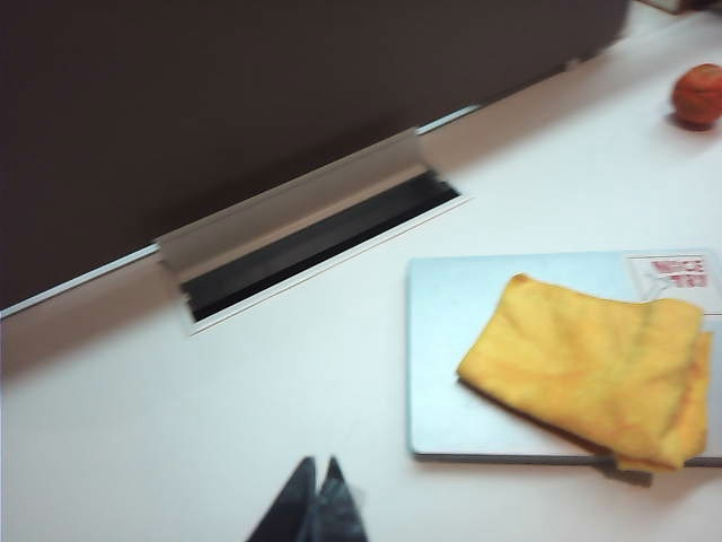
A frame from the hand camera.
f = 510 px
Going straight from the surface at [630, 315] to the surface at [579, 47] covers 0.512 meters.
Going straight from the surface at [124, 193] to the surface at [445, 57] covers 0.427 meters.
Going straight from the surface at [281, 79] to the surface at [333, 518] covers 0.557 meters.
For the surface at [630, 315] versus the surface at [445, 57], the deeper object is the surface at [445, 57].
